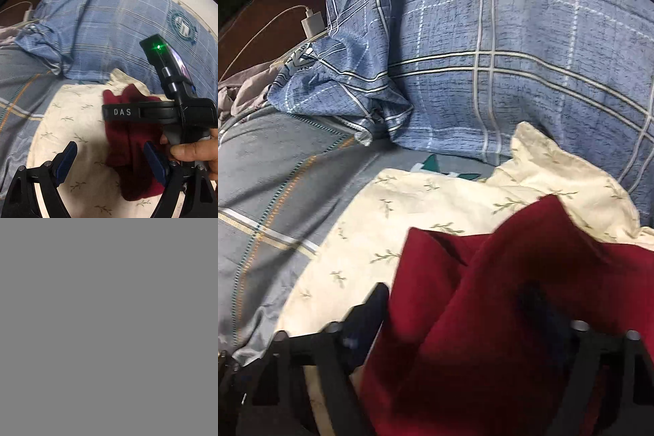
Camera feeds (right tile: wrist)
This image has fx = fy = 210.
Looking through the camera, the cream sheet at pixel 390,214 is about 184 mm away.
The blue pillow at pixel 550,100 and the point at 603,104 sit about 45 mm from each other.
The distance from the camera to the blue pillow at pixel 550,100 is 127 mm.
The scene depth at the point at 373,311 is 83 mm.
Of the two, the point at 478,104 and the point at 381,155, the one nearest the camera is the point at 478,104.
